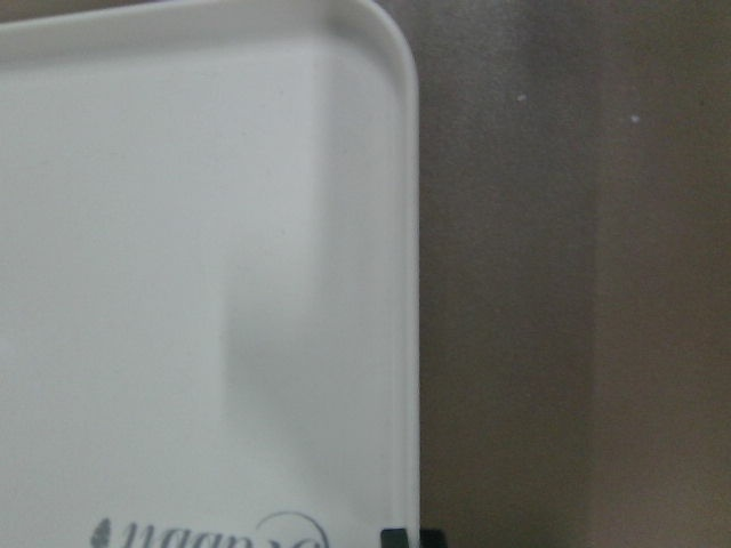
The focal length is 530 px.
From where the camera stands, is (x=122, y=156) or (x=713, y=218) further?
(x=122, y=156)

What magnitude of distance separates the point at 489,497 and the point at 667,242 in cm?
10.2

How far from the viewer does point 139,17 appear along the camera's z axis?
199 mm

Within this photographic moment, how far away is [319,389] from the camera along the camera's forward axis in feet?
0.61

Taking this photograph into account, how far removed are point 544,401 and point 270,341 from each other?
9.6 cm

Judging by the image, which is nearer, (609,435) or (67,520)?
(609,435)

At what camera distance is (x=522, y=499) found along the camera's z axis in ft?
0.57

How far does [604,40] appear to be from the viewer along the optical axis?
17.5cm

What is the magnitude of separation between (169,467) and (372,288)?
0.330 ft

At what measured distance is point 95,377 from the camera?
20.2 cm

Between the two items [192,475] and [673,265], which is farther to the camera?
[192,475]

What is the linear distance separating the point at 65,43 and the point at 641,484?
0.26 m

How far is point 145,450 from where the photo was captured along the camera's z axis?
0.20 m

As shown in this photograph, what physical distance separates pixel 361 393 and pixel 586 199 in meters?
0.10

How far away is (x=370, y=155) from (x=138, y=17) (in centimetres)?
10.5

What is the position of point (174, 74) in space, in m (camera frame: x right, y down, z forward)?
(-0.073, -0.075, 0.199)

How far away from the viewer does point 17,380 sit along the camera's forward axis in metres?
0.21

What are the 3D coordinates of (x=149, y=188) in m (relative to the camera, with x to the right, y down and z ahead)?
(-0.082, -0.032, 0.200)

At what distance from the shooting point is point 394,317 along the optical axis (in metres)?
0.18

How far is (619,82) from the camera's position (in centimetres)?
17.4

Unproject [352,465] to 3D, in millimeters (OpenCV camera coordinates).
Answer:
(-5, 67, 182)
